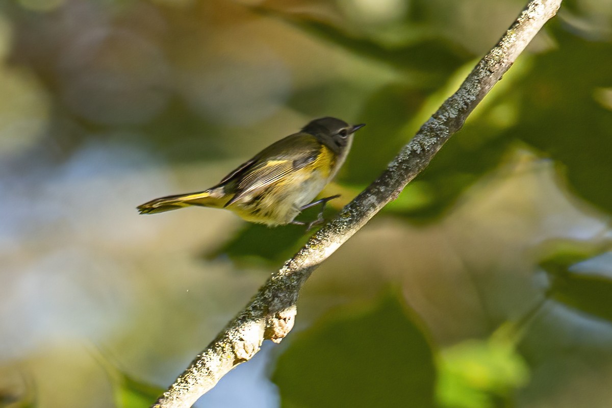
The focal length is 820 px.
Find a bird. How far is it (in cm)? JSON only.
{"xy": [276, 177], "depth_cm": 41.1}
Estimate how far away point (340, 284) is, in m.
0.527
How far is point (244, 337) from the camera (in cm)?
28.9
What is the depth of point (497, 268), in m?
0.505
